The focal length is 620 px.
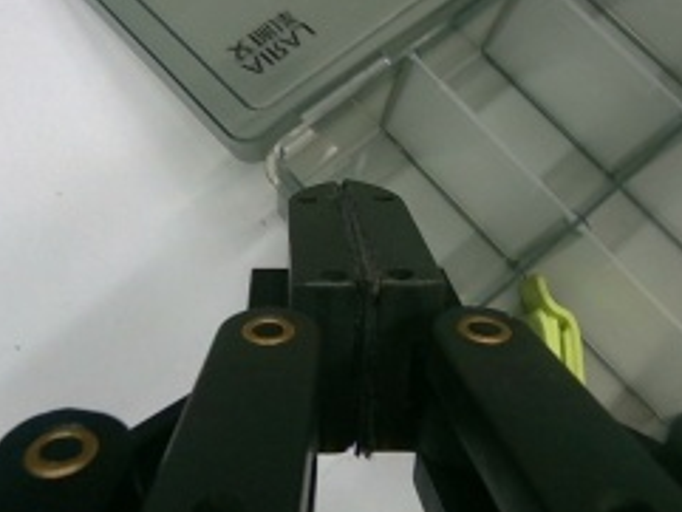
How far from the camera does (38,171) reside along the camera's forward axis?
0.19 metres

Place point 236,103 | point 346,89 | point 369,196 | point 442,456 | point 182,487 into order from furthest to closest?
1. point 236,103
2. point 346,89
3. point 369,196
4. point 442,456
5. point 182,487

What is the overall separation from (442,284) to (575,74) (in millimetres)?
138

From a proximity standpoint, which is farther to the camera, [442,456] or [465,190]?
[465,190]

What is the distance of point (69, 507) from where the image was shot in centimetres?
5.3

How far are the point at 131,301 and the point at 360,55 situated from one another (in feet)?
0.34

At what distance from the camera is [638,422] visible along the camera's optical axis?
0.19 meters

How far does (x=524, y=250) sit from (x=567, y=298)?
0.02 metres

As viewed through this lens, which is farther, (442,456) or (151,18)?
(151,18)

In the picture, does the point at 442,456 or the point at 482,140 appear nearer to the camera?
the point at 442,456

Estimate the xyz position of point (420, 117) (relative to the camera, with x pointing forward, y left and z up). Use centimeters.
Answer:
(18.5, -2.3, 4.1)

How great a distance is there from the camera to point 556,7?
0.18m

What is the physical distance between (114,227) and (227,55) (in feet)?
0.21

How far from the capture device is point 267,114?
175mm

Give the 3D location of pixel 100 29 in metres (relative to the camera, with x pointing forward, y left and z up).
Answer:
(0.208, 0.084, 0.079)

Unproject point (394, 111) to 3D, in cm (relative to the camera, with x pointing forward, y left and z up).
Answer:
(19.3, -1.6, 4.5)

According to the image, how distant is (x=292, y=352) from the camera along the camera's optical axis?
74 millimetres

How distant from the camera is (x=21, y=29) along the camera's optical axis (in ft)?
0.67

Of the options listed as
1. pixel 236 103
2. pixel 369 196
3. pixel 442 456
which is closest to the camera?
pixel 442 456

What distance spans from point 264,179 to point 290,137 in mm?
45

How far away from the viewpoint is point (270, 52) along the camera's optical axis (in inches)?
7.50

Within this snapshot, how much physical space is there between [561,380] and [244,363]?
1.40 inches

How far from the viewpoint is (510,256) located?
19.5 centimetres
